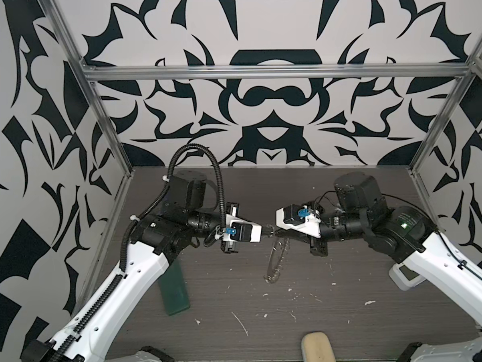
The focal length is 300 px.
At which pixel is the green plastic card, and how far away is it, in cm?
(175, 293), 88.1 cm
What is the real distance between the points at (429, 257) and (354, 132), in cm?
78.7
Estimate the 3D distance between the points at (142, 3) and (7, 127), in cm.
46.1
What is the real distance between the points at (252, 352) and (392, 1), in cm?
100.8
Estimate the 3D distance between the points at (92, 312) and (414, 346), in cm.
66.1
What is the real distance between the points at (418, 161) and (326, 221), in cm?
85.8
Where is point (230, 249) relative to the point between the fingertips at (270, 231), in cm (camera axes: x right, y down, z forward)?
-8.0, 2.7, -5.5
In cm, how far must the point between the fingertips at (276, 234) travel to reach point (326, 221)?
12.5
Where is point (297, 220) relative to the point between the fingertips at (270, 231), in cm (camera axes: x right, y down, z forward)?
4.1, -3.3, -12.4
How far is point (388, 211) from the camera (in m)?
0.53
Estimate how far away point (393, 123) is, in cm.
112.4
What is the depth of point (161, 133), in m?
1.15
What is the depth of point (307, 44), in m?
0.90
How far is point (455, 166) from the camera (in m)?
1.04
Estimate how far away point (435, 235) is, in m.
0.47
